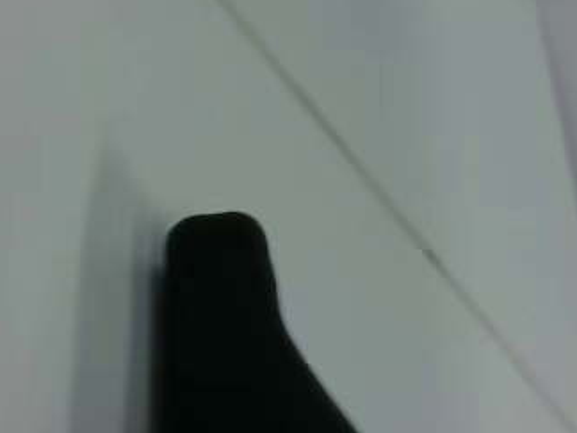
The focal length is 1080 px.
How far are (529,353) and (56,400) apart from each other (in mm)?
478

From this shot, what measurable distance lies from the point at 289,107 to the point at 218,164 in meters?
0.08

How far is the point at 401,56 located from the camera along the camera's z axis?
1.901 feet

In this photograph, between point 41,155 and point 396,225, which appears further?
point 396,225

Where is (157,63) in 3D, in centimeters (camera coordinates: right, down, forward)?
(-3.8, -4.5, 31.3)

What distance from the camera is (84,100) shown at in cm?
26.8

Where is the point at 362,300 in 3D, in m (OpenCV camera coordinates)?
(0.028, 0.032, 0.420)

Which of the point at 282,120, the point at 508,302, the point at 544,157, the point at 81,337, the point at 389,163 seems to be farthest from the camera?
the point at 544,157

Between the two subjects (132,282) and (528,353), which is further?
(528,353)

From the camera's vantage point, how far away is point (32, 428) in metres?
0.21

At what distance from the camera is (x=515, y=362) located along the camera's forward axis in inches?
24.53

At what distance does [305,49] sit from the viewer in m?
0.44

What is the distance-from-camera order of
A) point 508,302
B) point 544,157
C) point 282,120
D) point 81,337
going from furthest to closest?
point 544,157 → point 508,302 → point 282,120 → point 81,337

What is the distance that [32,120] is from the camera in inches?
9.61

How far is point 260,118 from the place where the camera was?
0.38 meters

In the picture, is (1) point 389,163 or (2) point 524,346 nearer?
(1) point 389,163

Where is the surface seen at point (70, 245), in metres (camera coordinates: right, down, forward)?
(-0.050, 0.006, 0.244)

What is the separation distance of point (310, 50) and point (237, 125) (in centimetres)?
10.1

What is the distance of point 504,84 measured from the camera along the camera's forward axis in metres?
0.83

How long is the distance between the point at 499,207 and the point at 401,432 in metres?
0.31

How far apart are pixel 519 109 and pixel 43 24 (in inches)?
25.34

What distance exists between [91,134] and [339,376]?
146 millimetres

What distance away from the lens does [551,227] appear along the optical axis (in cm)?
83.9
